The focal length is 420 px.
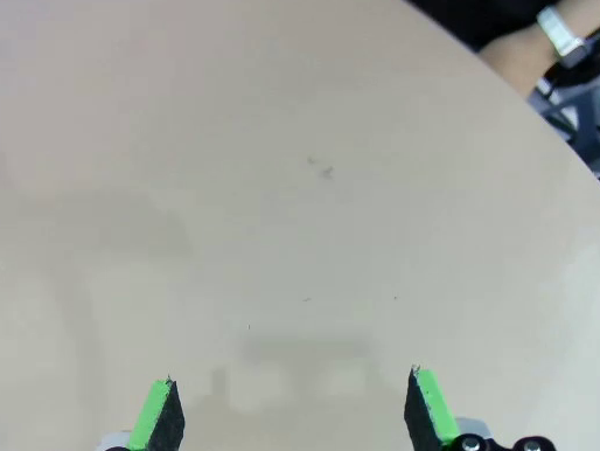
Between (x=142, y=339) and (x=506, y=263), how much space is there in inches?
10.19

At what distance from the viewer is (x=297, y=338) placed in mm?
259

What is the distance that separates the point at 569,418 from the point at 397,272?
203mm

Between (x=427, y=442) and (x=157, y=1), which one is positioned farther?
(x=157, y=1)

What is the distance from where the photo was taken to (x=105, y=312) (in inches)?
9.46

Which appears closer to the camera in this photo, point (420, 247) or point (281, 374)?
point (281, 374)

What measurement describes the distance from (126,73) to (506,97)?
1.000ft

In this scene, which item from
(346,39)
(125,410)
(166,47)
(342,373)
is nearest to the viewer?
(125,410)

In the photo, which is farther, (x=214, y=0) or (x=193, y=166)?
(x=214, y=0)

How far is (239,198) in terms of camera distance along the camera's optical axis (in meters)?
0.27

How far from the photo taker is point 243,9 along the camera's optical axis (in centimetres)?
30.4

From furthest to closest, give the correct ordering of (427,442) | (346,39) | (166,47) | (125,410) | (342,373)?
1. (346,39)
2. (166,47)
3. (342,373)
4. (125,410)
5. (427,442)

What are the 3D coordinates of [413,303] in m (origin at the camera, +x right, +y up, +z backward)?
(0.076, -0.051, -0.278)

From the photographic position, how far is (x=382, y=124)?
0.30 m

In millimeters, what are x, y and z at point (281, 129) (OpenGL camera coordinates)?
(-12, 65, -287)

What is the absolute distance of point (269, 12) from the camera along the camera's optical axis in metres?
0.31

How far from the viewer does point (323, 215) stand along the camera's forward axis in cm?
27.9

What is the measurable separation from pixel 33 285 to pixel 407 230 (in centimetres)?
24.9

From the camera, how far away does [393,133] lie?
30.3 cm

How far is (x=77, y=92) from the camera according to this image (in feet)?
0.87

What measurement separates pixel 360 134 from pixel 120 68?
17.7 cm

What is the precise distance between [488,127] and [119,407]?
336mm

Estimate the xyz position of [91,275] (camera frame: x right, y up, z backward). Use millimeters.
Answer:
(-128, -29, -243)
